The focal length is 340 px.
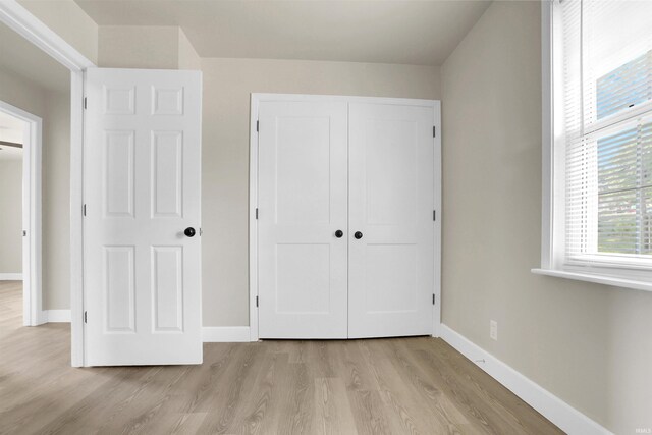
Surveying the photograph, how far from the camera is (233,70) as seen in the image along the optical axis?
2.97 metres

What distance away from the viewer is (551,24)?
174 centimetres

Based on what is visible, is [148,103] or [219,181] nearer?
[148,103]

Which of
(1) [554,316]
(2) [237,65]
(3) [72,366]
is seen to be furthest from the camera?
(2) [237,65]

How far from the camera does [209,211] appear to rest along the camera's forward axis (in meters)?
2.94

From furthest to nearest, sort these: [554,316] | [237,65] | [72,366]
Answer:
[237,65] > [72,366] > [554,316]

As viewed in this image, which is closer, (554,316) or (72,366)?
(554,316)

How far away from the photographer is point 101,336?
2.36 metres

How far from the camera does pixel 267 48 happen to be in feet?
9.23

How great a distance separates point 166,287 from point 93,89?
1.48 m

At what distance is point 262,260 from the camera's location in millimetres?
2949

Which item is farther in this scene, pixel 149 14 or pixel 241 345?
pixel 241 345

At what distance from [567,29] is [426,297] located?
2180 millimetres

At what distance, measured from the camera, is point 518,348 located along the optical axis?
200 centimetres

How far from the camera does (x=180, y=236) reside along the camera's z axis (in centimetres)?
241

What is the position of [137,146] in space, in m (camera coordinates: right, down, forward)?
(-1.33, -0.50, 2.39)

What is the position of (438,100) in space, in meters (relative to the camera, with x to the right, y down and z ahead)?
(1.03, -1.07, 3.11)

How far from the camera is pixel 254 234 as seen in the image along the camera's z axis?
9.64 ft

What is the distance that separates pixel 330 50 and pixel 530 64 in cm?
155

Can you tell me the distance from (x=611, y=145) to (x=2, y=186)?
30.1 feet

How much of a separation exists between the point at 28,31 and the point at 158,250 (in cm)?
146

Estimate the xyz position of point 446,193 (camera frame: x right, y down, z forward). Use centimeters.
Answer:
(107, -22, 300)

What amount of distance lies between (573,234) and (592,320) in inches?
16.3
